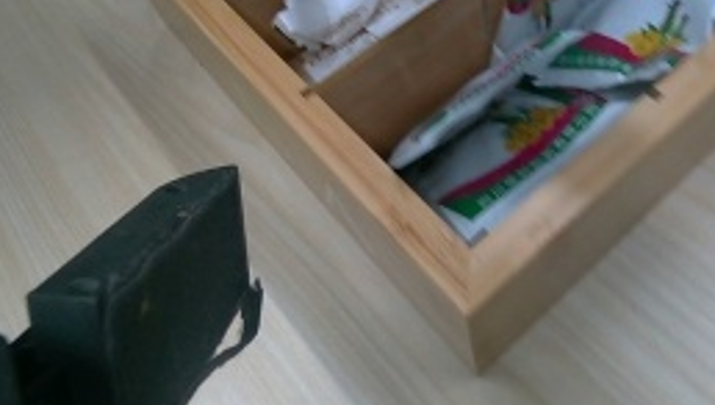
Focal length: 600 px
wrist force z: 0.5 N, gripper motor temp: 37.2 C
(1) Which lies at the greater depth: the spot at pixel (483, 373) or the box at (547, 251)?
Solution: the spot at pixel (483, 373)
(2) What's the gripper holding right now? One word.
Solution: Nothing
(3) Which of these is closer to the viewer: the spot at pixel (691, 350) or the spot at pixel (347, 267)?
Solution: the spot at pixel (691, 350)
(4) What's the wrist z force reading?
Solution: The wrist z force reads 0.5 N.
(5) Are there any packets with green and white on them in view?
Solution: Yes, there are.
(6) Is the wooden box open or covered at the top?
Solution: The wooden box is open at the top.
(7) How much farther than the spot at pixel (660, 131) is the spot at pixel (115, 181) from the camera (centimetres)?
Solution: approx. 12.5 centimetres
